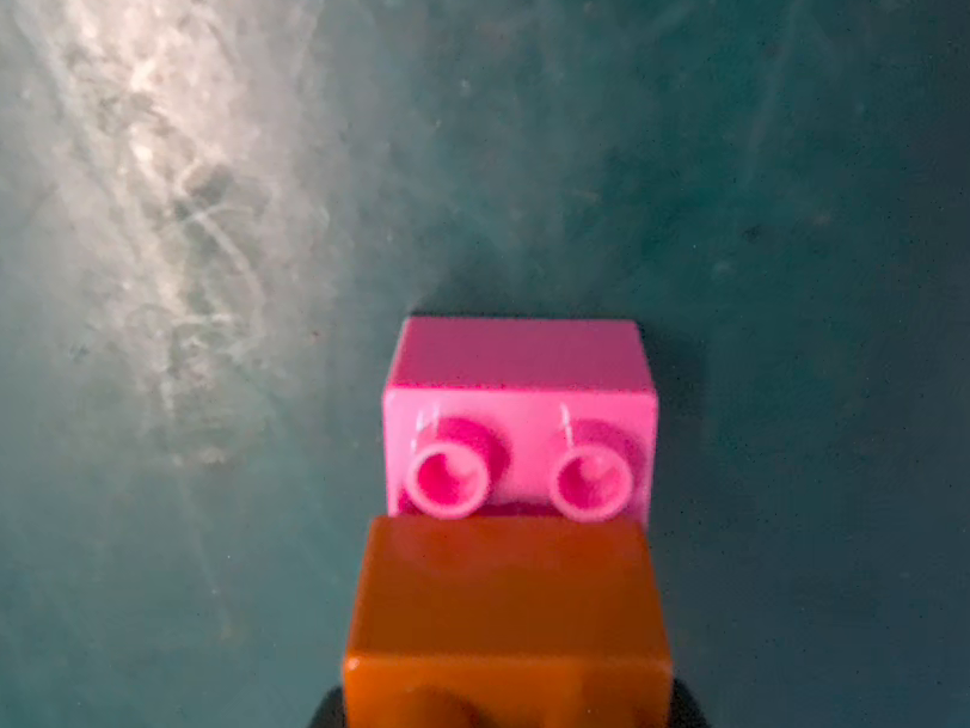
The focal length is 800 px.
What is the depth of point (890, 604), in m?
0.126
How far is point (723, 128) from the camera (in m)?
0.100
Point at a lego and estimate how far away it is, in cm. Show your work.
Pixel: (516, 403)
Endpoints: (384, 415), (656, 423)
Size in pixels = √((656 - 384)² + (423 - 415)²) = 272 px
Actual size ≈ 3.2 cm
Depth = focal length · actual size / size in pixels = 800 · 3.2 / 272 = 9.4 cm
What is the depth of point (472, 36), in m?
0.097
